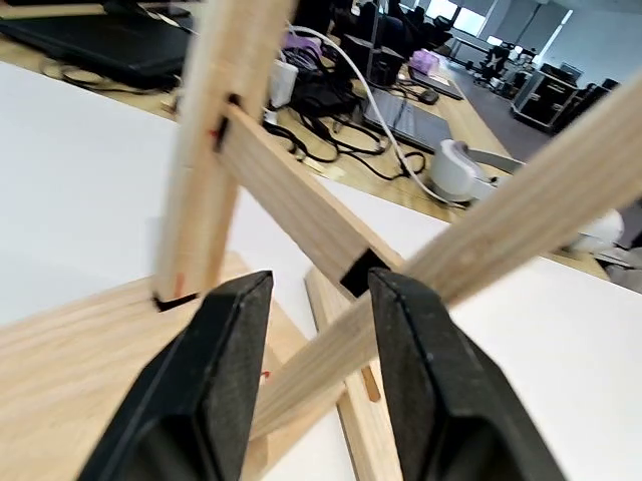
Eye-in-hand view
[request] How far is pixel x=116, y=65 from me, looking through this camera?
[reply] 44.3 centimetres, roughly.
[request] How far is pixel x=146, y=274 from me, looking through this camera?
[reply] 22.7 centimetres, roughly.
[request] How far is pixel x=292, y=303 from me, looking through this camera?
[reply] 25.2 centimetres, roughly.
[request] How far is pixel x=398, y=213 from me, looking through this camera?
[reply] 41.8 centimetres, roughly.
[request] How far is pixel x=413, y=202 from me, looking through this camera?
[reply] 47.2 centimetres, roughly.
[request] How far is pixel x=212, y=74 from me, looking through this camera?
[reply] 14.2 centimetres, roughly.
